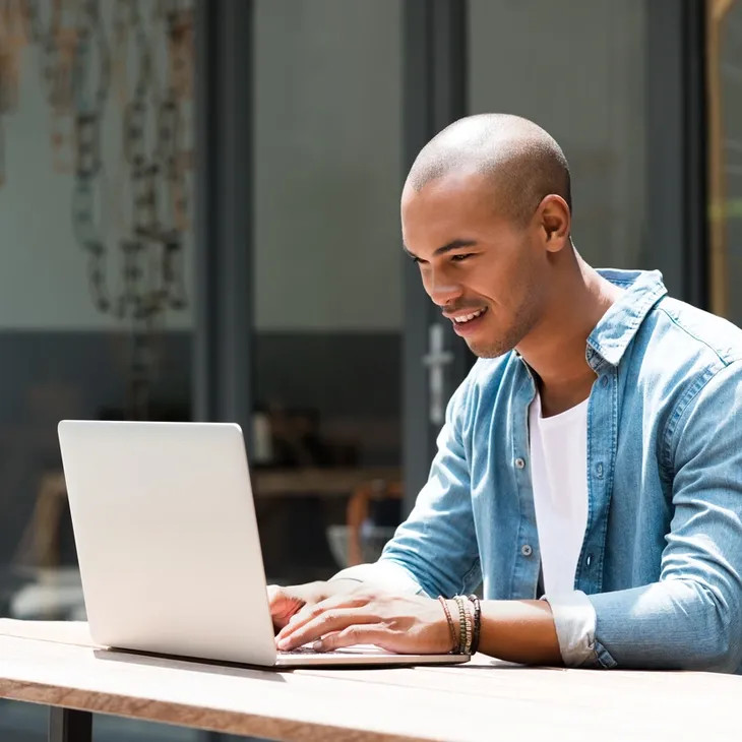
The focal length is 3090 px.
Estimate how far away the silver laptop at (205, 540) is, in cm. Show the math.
Edges: (59, 423), (469, 658)
Actual size ≈ 44.9 cm
Apparent size = √((469 - 59)² + (658 - 423)²) = 473 px
Depth = focal length × actual size / apparent size = 3090 × 44.9 / 473 = 293.3 cm
